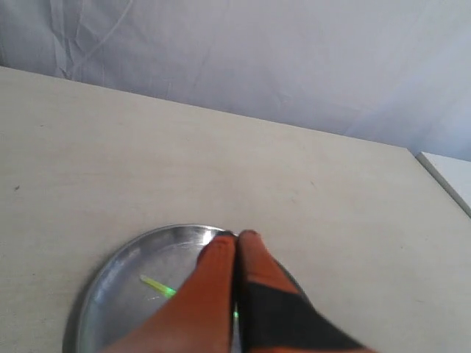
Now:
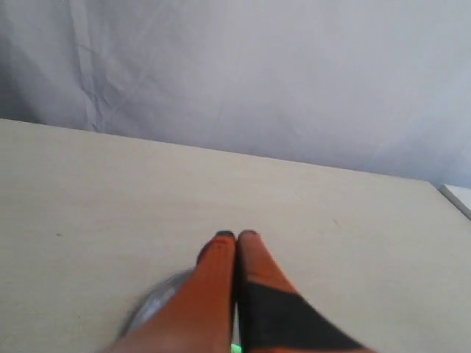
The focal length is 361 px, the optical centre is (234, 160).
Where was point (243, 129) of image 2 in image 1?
[226, 85]
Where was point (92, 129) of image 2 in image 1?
[61, 76]
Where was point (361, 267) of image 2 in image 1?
[333, 232]
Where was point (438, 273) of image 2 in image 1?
[407, 240]
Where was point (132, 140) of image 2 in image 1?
[104, 90]
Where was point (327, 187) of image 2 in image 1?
[307, 151]
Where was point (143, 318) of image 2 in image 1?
[106, 277]
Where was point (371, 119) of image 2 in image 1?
[358, 83]
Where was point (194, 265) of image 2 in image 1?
[164, 225]
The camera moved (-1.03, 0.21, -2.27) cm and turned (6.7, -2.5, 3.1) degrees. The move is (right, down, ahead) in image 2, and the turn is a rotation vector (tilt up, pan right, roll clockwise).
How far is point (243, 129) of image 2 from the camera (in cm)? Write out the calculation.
Same point in image 1: (226, 85)
Lens distortion: small
Corrected for the turn = (226, 85) rotated by (-6.7, 2.5, -3.1) degrees = (239, 128)
Disparity in x = 239 − 243 = -4 px, too small to triangulate
Depth by eye ≈ 80.6 cm
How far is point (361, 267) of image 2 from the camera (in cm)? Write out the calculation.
Same point in image 1: (333, 232)
Lens distortion: small
Corrected for the turn = (333, 232) rotated by (-6.7, 2.5, -3.1) degrees = (359, 272)
Disparity in y = 272 − 267 = 5 px, too small to triangulate
Depth by eye ≈ 55.0 cm
